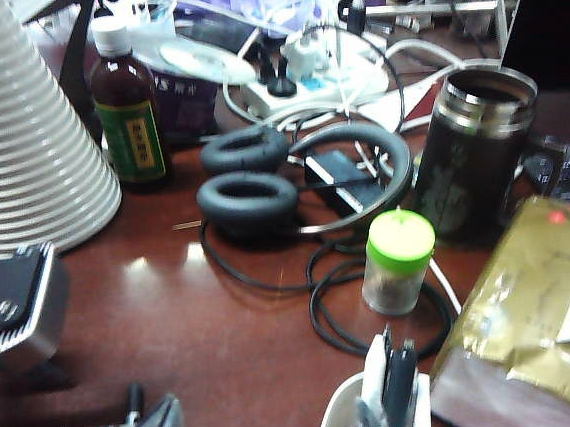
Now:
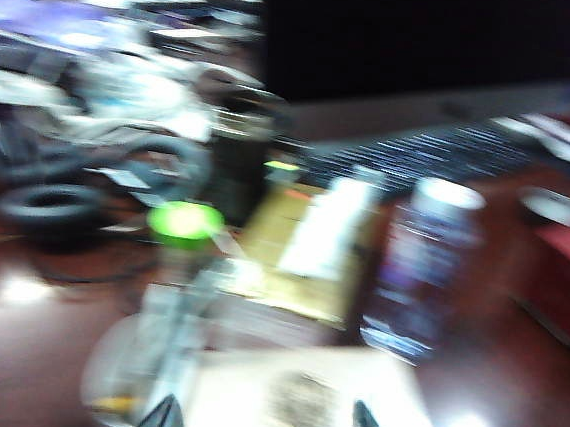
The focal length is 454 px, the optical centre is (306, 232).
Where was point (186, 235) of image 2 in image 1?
[407, 257]
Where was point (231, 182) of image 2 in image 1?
[456, 189]
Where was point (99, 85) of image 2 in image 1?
[303, 64]
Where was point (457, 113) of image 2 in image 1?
out of view
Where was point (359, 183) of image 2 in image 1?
out of view
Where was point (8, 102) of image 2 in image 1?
[215, 81]
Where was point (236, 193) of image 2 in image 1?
[459, 203]
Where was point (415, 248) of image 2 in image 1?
out of view
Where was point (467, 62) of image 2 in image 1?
out of view
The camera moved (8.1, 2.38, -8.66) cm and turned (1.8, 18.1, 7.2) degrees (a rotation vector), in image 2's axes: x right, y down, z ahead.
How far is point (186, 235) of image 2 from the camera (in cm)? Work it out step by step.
In image 1: (407, 257)
Lens distortion: small
Without the rotation = (407, 257) rotated by (-1.8, -18.1, -7.2) degrees = (265, 267)
Disparity in x = 265 − 186 = 79 px
Pixels from centre = 265 − 306 = -41 px
Depth = (focal length × move right − pixels from centre × move ahead) / disparity = (454 × 8.1 − (-41) × (-8.66)) / 79 = (3677.4 − 355.06) / 79 = 3322.34 / 79 = 42.1 cm
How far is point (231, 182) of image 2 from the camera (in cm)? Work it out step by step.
In image 1: (456, 189)
Lens distortion: small
Without the rotation = (456, 189) rotated by (-1.8, -18.1, -7.2) degrees = (302, 196)
Disparity in x = 302 − 231 = 71 px
Pixels from centre = 302 − 306 = -4 px
Depth = (focal length × move right − pixels from centre × move ahead) / disparity = (454 × 8.1 − (-4) × (-8.66)) / 71 = (3677.4 − 34.64) / 71 = 3642.76 / 71 = 51.3 cm
